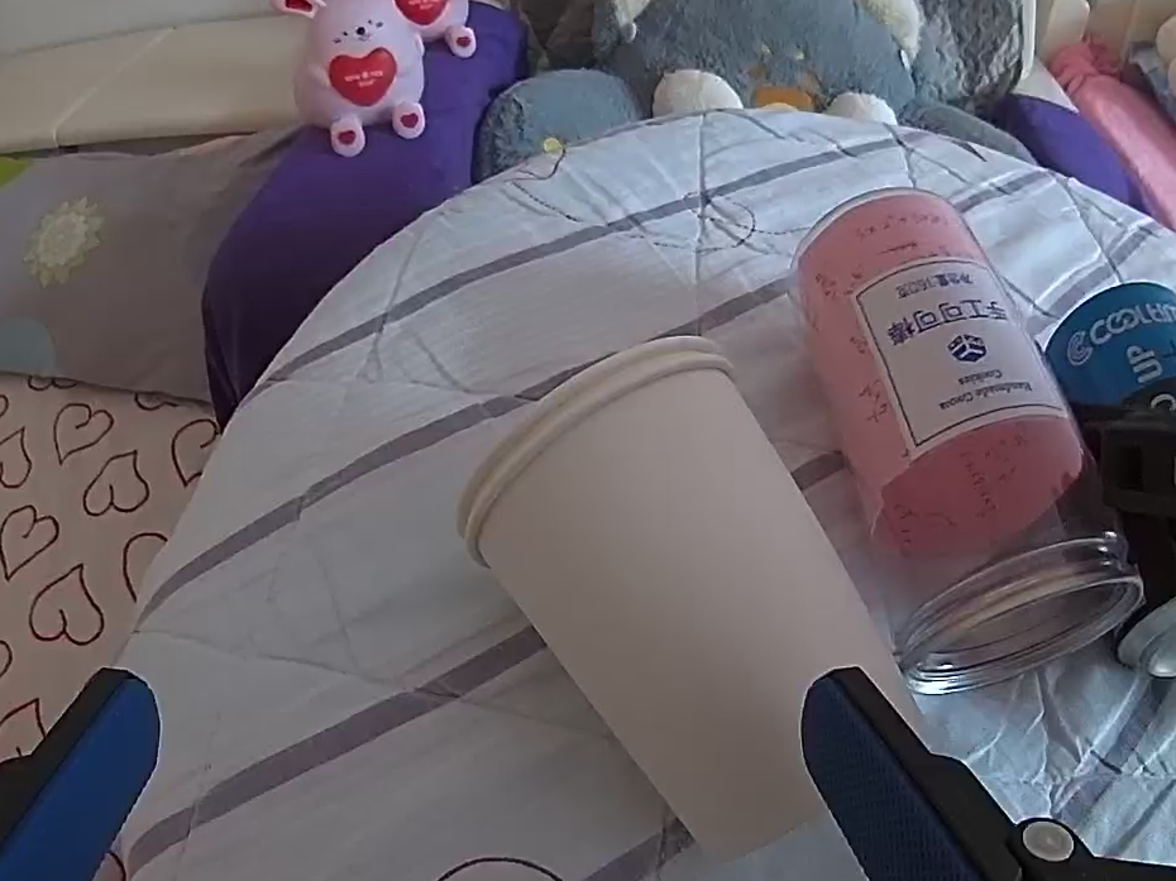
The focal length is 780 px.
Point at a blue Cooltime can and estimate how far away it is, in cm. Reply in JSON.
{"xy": [1127, 346], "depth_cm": 17.3}
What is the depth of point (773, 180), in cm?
31.2
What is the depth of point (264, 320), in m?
0.57
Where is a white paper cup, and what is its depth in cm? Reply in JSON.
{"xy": [635, 512], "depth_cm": 14.0}
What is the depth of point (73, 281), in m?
0.82
